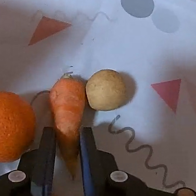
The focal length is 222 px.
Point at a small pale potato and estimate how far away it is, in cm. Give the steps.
Pixel: (105, 90)
Edges: (102, 70), (109, 110)
Span in pixels = √((109 − 102)² + (110 − 70)²) = 41 px
Actual span ≈ 2.5 cm
Depth = focal length × actual span ÷ span in pixels = 222 × 2.5 ÷ 41 = 13.5 cm
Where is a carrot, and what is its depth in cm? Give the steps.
Pixel: (68, 111)
Edges: (67, 73), (67, 170)
Span in pixels = 170 − 73 = 97 px
Actual span ≈ 5.9 cm
Depth = focal length × actual span ÷ span in pixels = 222 × 5.9 ÷ 97 = 13.5 cm
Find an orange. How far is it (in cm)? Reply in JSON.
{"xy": [1, 126], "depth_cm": 10.1}
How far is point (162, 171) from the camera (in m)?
0.122
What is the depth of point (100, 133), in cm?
13.5
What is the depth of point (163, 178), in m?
0.120
